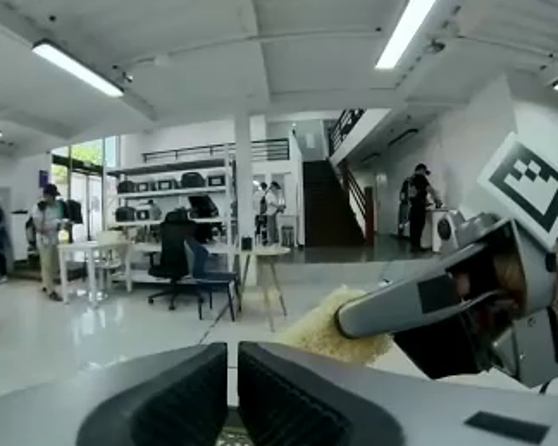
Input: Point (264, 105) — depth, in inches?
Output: approx. 148.9in
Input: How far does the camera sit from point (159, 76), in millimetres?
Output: approx. 2805mm
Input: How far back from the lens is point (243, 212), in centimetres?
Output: approx. 380.4cm
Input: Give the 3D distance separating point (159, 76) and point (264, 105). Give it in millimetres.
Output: approx. 1613mm
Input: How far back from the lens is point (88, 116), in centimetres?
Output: approx. 333.6cm
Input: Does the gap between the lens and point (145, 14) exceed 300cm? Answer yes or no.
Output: no
